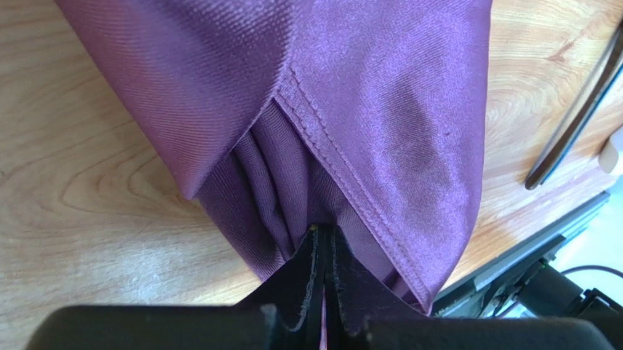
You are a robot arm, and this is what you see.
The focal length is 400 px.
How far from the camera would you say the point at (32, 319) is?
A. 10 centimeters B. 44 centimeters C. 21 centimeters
A
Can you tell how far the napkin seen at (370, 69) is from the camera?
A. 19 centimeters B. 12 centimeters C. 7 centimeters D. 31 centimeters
B
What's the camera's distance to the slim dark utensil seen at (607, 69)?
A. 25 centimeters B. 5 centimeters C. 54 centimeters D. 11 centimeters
A
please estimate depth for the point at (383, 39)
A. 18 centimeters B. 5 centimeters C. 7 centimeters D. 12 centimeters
D
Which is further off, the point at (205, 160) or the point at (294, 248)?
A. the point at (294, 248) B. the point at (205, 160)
A
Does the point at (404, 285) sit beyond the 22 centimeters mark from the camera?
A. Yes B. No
B
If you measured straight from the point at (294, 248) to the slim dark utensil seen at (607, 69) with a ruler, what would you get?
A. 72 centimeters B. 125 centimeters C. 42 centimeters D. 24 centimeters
D
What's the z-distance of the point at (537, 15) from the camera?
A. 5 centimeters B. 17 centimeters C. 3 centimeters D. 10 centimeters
B
